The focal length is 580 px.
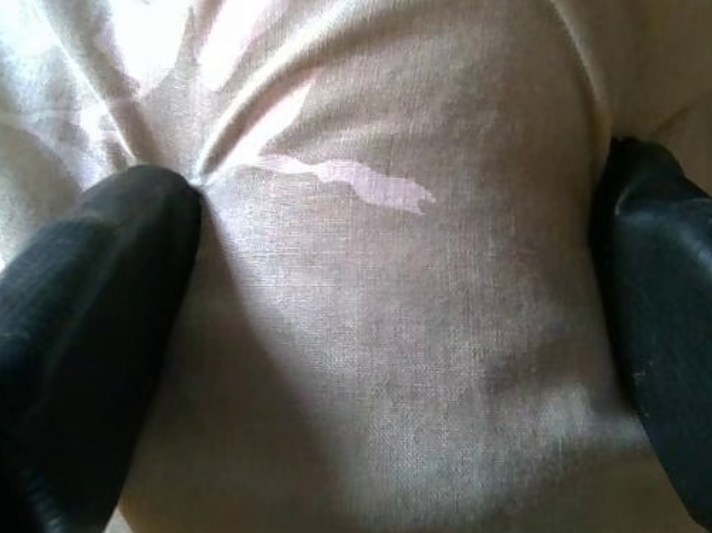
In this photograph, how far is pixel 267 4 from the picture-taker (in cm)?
7.8

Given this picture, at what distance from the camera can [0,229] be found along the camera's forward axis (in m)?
0.09

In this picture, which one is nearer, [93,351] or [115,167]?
[93,351]

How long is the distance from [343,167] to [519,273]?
0.03 meters

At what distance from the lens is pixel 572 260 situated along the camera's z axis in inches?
3.13

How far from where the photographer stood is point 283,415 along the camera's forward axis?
7.9 cm

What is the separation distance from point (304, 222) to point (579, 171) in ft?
0.13

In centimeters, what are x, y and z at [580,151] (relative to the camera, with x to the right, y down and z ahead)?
(3.2, -1.6, 7.9)

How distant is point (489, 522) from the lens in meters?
0.07

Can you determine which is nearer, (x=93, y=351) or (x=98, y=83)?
(x=93, y=351)

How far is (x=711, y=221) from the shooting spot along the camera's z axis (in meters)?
0.07

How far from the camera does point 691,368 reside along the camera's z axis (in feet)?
0.21

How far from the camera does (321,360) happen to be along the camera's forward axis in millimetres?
79

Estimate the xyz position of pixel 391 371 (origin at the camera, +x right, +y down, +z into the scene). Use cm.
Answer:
(0.5, 1.4, 7.6)

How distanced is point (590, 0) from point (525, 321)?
0.04m

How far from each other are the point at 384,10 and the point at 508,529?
69 millimetres

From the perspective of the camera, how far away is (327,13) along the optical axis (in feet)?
0.24

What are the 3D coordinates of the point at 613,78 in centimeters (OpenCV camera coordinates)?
(3.7, -2.7, 8.0)

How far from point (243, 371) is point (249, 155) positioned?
0.102 feet

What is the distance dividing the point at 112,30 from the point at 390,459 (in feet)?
0.25
